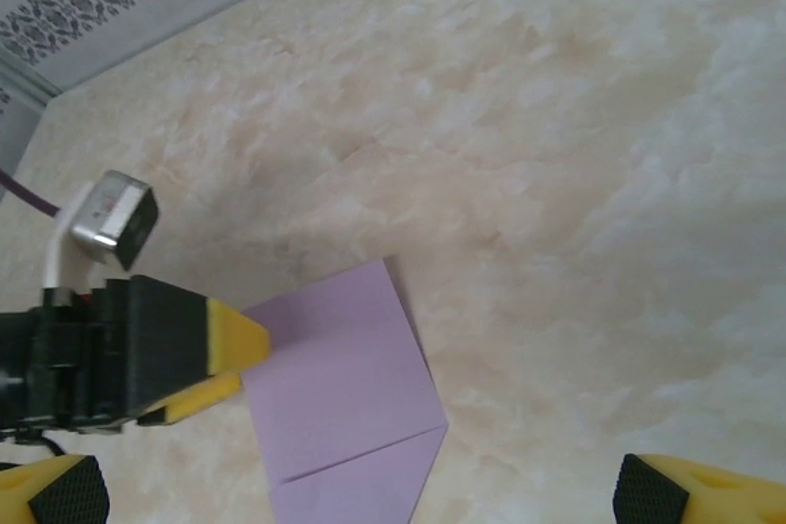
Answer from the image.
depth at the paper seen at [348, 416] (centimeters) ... 29.5
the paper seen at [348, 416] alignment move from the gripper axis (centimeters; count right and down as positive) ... (-0.6, 12.3)
